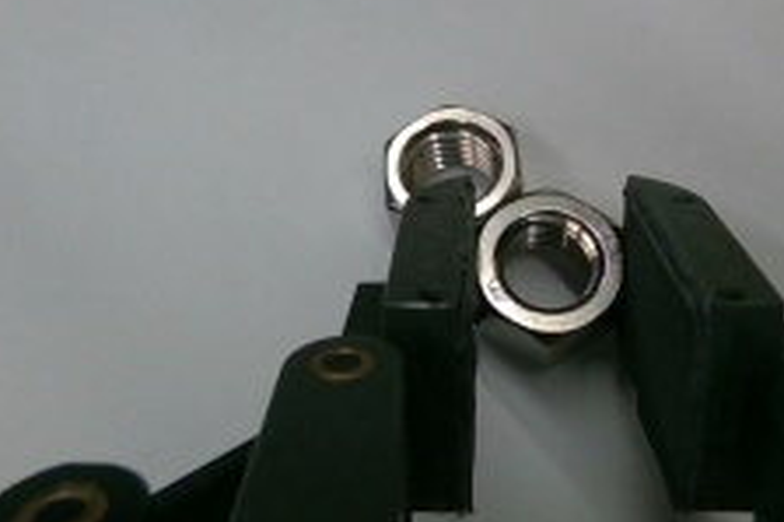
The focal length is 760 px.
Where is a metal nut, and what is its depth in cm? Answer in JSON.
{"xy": [456, 141], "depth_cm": 10.2}
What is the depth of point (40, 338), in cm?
11.5
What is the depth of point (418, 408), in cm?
7.4
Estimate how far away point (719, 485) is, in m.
0.073
